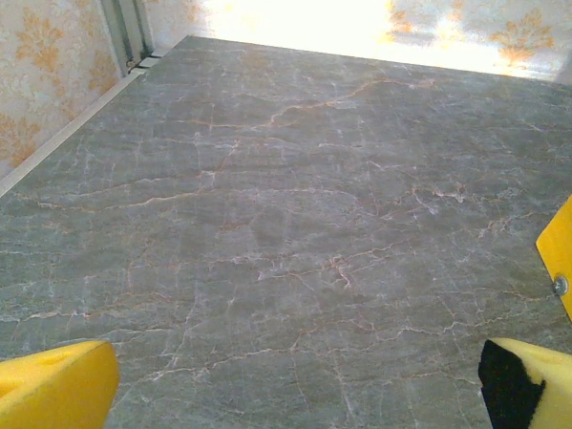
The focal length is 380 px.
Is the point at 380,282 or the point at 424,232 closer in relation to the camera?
the point at 380,282

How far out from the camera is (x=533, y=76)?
1.302 feet

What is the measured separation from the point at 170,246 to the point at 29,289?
2.95 inches

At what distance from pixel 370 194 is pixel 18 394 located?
223 millimetres

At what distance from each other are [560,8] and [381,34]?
165 millimetres

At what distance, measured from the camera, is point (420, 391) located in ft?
0.544

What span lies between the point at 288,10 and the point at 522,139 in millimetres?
269

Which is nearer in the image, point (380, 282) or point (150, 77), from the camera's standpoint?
point (380, 282)

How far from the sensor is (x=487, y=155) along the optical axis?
29.5 cm

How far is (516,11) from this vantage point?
36.3 centimetres

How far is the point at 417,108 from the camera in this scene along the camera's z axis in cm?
34.4

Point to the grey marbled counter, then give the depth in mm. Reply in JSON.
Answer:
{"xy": [275, 229], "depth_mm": 232}

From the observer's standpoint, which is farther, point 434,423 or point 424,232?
point 424,232

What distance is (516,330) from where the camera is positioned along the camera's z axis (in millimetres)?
189

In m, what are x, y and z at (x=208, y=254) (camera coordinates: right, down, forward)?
(-0.045, 0.023, 0.217)

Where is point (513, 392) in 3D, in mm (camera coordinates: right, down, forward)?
(48, 38, 78)

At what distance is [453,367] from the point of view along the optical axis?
0.174m

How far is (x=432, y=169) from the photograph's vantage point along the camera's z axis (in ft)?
0.918
